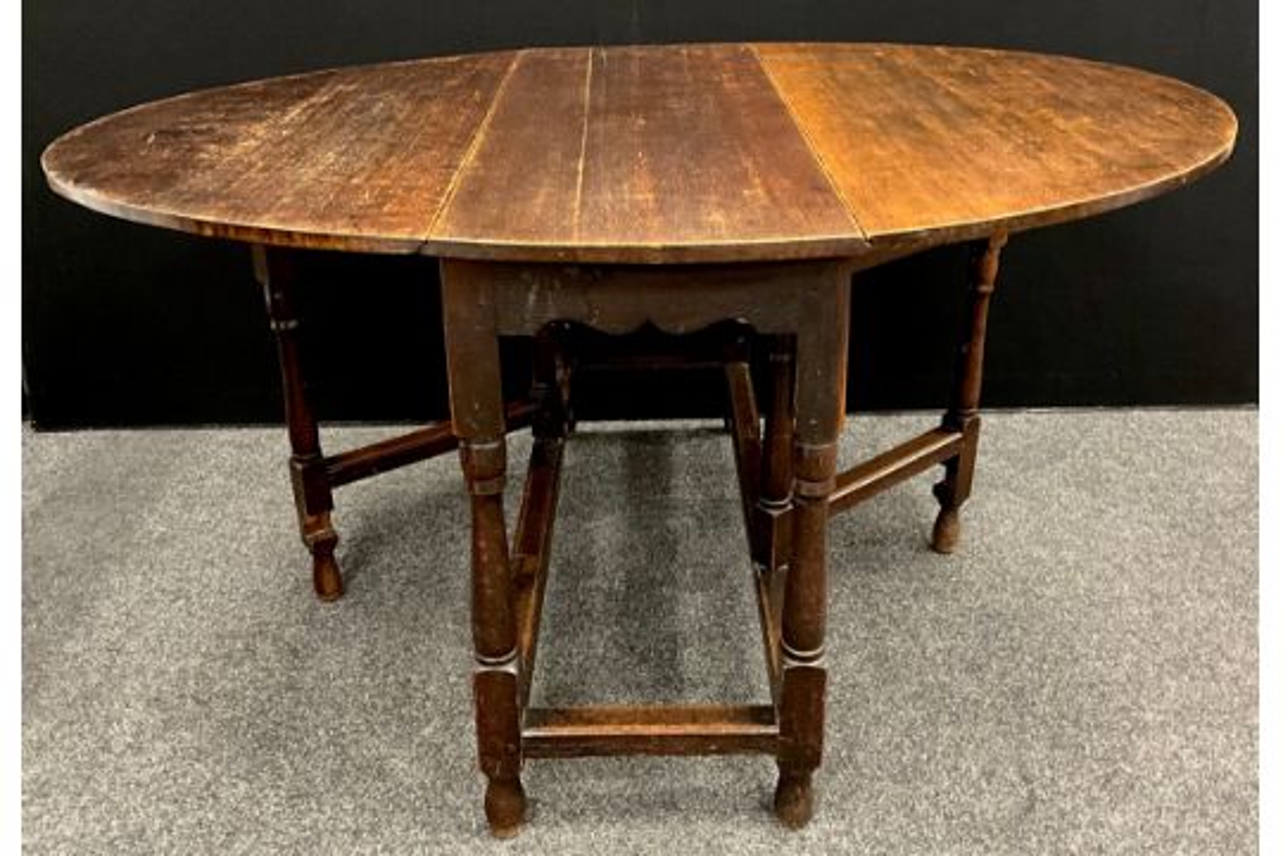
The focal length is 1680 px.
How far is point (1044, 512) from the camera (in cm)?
279.3
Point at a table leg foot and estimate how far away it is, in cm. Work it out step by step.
Pixel: (324, 559)
Opposite edges: (319, 517), (329, 602)
Apparent span = √((329 - 319)² + (602 - 517)²) = 86 px
Real span ≈ 13.1 cm
Distance from the camera = focal length × real span / apparent span = 1680 × 13.1 / 86 = 255.9 cm
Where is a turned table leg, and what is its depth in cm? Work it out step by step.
Pixel: (485, 545)
Opposite edges: (466, 279), (509, 835)
Apparent span = √((509 - 466)² + (835 - 279)²) = 558 px
Real span ≈ 64.4 cm
Distance from the camera = focal length × real span / apparent span = 1680 × 64.4 / 558 = 193.9 cm
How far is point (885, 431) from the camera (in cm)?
312.8
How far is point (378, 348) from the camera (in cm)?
313.0
